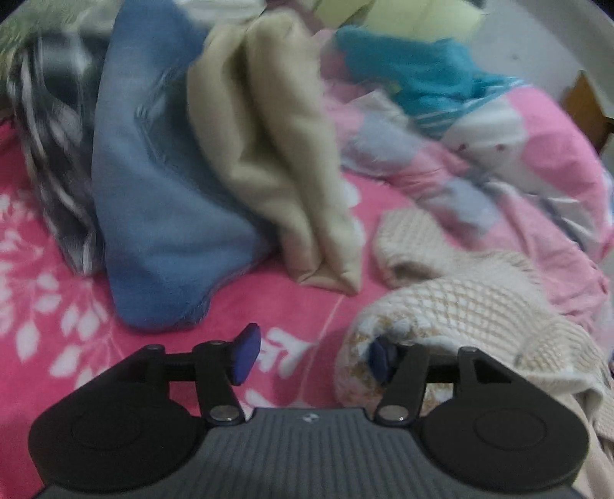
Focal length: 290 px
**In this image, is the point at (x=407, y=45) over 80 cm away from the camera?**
No

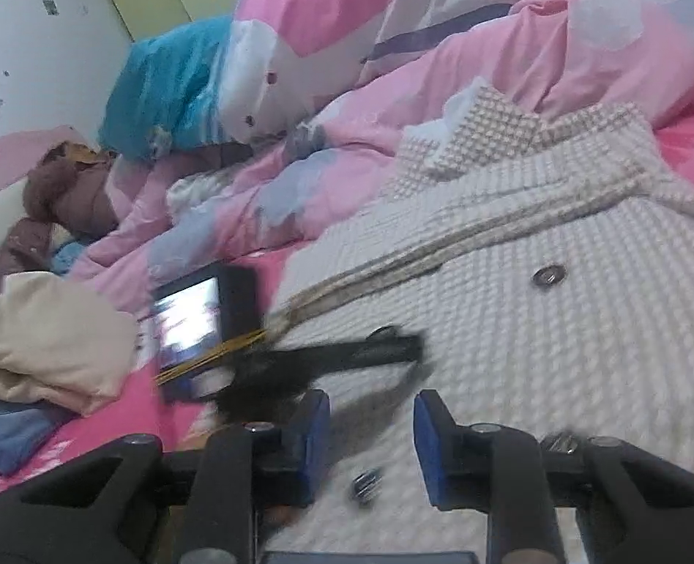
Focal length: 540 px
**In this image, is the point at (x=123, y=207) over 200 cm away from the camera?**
No

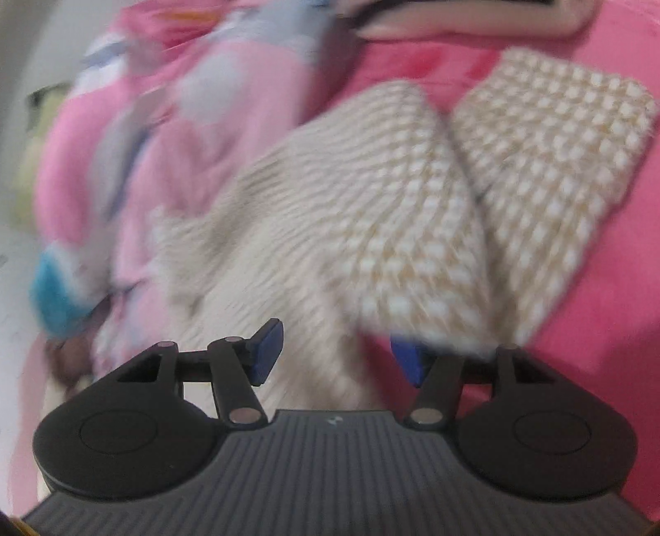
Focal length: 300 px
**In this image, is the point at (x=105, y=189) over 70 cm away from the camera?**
No

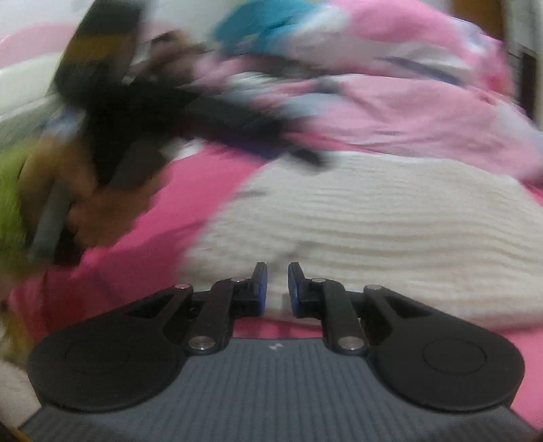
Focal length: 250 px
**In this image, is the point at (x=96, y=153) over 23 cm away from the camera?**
No

